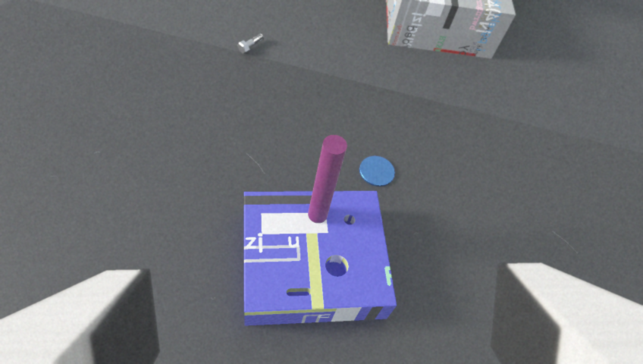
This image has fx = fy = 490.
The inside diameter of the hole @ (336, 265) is 1.2 cm.
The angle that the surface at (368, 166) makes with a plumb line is 90 deg.
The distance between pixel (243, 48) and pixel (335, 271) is 18.1 cm.
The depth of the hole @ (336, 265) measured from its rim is 0.9 cm.
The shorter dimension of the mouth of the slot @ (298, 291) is 0.4 cm.
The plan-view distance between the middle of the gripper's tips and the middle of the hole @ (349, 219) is 10.4 cm.
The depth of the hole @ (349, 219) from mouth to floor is 0.8 cm.
